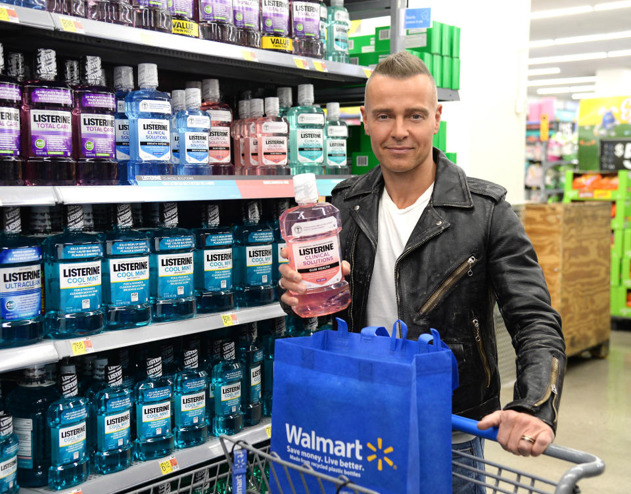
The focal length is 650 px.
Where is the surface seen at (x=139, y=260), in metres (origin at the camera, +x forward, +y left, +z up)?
(2.12, 0.58, -0.04)

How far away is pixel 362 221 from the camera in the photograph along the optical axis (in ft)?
6.07

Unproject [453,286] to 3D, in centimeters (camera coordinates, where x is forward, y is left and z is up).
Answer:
(172, -37, -11)

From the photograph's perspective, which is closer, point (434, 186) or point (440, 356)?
point (440, 356)

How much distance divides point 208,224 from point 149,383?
61 centimetres

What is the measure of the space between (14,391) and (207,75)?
5.16ft

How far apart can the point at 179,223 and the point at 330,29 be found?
1.08 m

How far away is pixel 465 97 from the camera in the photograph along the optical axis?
196 inches

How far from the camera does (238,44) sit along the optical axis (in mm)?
2428

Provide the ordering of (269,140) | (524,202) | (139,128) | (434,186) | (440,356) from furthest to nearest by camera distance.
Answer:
(524,202)
(269,140)
(139,128)
(434,186)
(440,356)

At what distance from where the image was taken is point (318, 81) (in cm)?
325

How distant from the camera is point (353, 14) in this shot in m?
3.26

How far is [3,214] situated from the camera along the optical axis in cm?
190

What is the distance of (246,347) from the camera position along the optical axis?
2596mm

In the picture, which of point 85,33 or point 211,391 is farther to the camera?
point 211,391

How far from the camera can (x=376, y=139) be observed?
68.8 inches

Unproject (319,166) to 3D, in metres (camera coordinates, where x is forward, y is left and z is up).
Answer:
(2.77, -0.02, 0.34)

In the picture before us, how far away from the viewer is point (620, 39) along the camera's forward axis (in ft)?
46.5

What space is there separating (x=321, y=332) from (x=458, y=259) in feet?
1.73

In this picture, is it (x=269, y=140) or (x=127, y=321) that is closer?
(x=127, y=321)

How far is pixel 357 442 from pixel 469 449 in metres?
0.68

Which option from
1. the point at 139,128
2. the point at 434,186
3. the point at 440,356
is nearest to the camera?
the point at 440,356

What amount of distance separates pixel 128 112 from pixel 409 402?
1514mm
